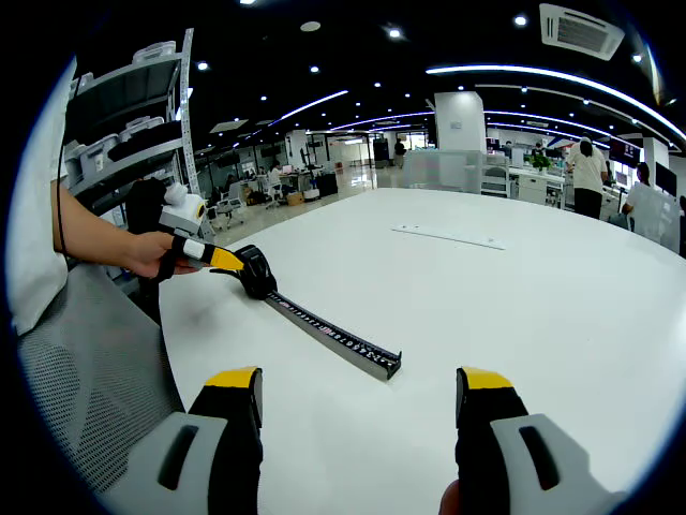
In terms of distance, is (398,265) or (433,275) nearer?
(433,275)

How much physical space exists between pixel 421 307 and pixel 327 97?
5650mm

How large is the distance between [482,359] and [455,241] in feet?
1.09

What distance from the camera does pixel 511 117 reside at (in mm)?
4349

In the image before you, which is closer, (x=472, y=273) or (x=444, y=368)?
(x=444, y=368)

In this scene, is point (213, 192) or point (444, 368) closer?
point (444, 368)

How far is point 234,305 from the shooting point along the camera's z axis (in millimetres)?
365

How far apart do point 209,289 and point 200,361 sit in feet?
0.75

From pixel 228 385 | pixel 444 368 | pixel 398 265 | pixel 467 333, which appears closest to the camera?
pixel 228 385

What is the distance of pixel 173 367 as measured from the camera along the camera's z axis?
230 millimetres

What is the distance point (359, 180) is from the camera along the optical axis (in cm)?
497.6

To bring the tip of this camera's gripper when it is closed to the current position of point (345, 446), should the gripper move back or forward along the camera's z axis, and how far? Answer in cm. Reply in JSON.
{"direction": "forward", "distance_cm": 2.4}

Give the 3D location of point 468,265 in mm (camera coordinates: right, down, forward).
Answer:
(216, 1, 387)

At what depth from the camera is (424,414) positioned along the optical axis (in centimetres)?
16.7

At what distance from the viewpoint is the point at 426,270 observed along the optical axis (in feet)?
1.28

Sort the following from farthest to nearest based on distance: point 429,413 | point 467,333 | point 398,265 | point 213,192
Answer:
point 213,192
point 398,265
point 467,333
point 429,413

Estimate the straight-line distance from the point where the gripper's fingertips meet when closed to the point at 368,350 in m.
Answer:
0.12

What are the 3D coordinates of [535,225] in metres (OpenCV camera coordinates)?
(0.561, -0.121, 0.531)

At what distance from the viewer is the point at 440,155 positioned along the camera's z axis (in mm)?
1054

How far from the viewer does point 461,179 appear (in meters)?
1.00

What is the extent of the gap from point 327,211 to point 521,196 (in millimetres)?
2946

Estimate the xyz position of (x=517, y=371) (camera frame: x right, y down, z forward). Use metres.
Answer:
(0.177, 0.115, 0.179)

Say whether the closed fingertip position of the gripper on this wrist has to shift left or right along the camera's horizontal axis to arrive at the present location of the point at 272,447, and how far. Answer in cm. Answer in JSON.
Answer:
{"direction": "left", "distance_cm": 7.7}

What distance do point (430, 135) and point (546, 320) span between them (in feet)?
20.11

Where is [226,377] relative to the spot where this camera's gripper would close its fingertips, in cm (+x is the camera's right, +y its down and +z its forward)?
(-8.5, 1.0, -0.8)

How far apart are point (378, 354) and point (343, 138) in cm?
609.9

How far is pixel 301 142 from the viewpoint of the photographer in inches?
212.47
